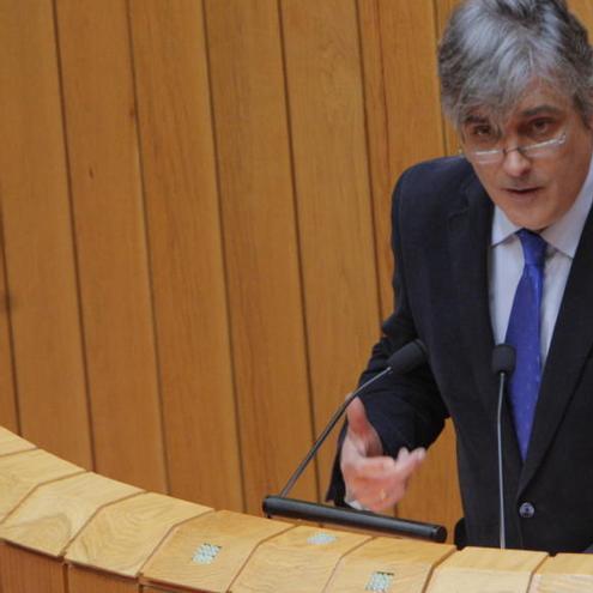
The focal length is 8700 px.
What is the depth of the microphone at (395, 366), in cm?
856.2
